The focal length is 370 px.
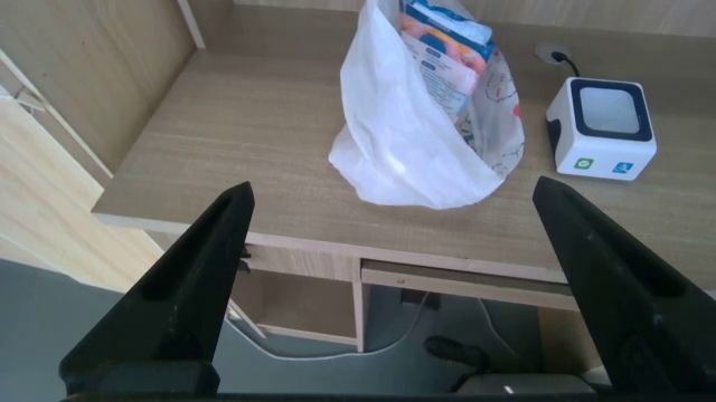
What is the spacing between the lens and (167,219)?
0.413 m

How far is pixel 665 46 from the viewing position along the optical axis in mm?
602

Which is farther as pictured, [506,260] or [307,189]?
[307,189]

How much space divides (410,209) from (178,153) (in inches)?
11.77

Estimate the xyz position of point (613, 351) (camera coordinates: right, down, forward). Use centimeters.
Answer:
(6.3, 3.5, 9.0)

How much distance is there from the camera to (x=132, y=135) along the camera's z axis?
515 mm

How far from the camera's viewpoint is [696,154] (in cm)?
47.2

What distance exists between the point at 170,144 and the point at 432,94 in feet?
1.107

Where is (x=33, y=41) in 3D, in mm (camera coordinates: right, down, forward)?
(-325, -168, 369)

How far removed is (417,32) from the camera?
425mm

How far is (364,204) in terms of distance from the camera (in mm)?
423

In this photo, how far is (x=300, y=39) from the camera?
1.982 feet

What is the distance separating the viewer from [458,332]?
1.009m

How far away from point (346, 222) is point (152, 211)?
221 millimetres

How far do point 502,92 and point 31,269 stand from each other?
146.8 centimetres

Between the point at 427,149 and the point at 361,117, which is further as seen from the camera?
the point at 361,117

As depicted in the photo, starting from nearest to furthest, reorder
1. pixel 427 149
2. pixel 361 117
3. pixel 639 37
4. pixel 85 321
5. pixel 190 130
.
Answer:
1. pixel 427 149
2. pixel 361 117
3. pixel 190 130
4. pixel 639 37
5. pixel 85 321

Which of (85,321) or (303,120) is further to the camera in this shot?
(85,321)

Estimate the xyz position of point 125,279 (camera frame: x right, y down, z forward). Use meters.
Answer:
(-0.544, 0.169, 0.867)

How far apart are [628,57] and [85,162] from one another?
2.649 feet

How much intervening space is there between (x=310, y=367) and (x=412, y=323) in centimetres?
29.8

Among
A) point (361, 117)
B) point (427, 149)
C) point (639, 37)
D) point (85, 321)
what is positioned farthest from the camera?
point (85, 321)

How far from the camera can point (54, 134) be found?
0.417 m
